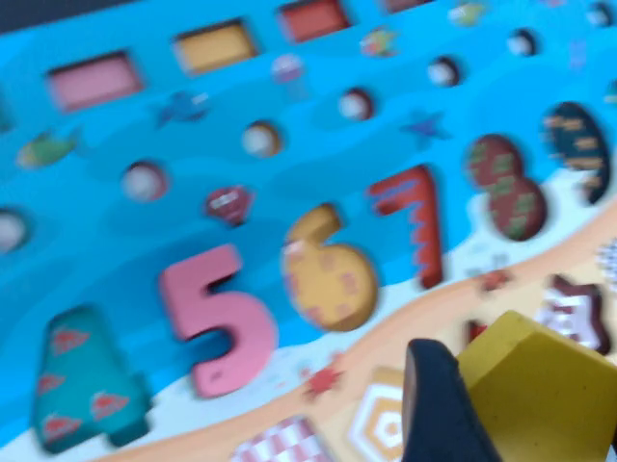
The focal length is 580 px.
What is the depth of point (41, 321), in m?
0.15
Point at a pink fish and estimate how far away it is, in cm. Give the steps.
Position in the image: (229, 202)
Edges: (210, 194), (248, 211)
Span in the image = √((248 - 210)² + (211 - 194)²) = 42 px
Physical span ≈ 1.2 cm
Distance = focal length · physical span / span in the image = 580 · 1.2 / 42 = 16.6 cm
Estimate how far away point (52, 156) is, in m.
0.16
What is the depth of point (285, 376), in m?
0.17
